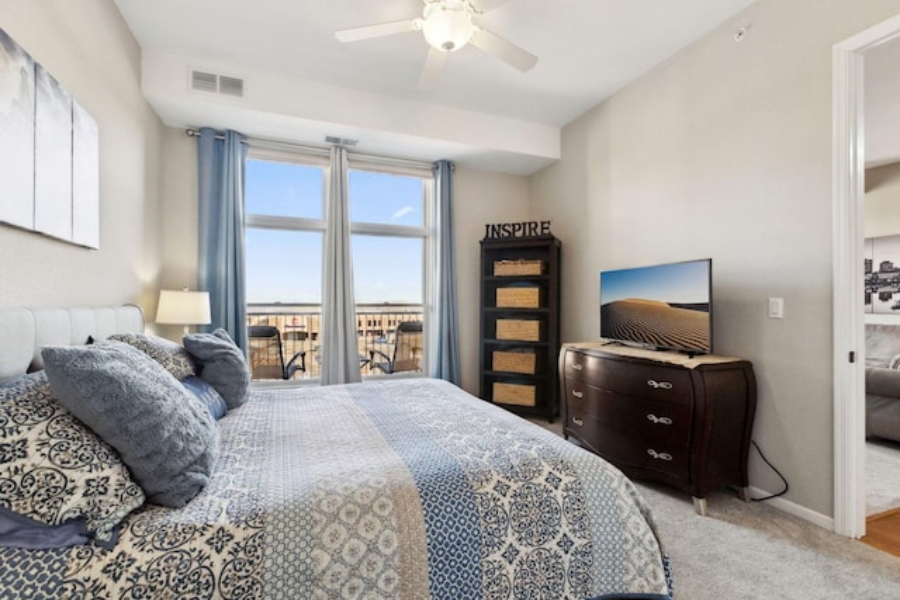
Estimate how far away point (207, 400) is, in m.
1.776
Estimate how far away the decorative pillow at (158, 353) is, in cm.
173.2
